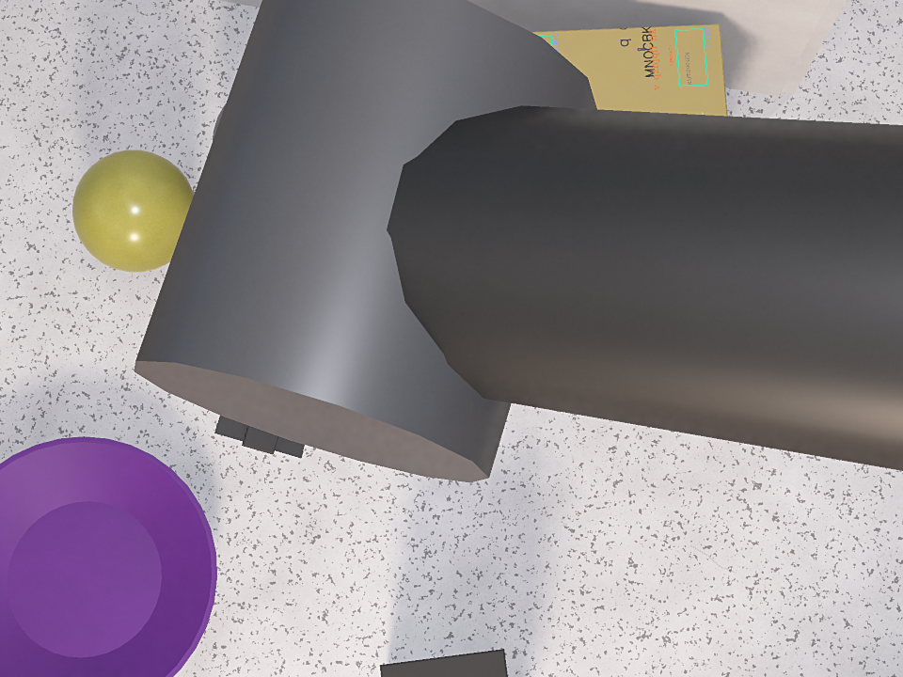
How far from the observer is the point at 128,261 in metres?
0.83

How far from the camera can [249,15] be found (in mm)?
912

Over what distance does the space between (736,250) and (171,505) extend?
53.0 cm

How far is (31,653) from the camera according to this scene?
827 mm

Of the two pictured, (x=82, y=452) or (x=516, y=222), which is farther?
(x=82, y=452)

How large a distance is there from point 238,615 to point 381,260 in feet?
1.52

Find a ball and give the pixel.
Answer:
(132, 210)

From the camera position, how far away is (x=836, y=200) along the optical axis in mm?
355

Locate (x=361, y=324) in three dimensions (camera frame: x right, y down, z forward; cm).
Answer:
(-2.4, -0.4, 41.1)

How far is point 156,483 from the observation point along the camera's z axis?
0.84 metres

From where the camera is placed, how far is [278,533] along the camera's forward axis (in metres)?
0.85

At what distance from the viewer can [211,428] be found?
2.819 feet

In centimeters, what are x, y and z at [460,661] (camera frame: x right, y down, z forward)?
(0.4, 15.8, 76.1)

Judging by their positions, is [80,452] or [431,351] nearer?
[431,351]

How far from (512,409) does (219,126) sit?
0.43 metres

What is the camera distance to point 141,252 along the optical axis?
0.83 m

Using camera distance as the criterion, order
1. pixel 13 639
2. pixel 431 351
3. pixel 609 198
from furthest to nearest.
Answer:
1. pixel 13 639
2. pixel 431 351
3. pixel 609 198

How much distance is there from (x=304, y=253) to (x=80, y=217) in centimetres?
44.6
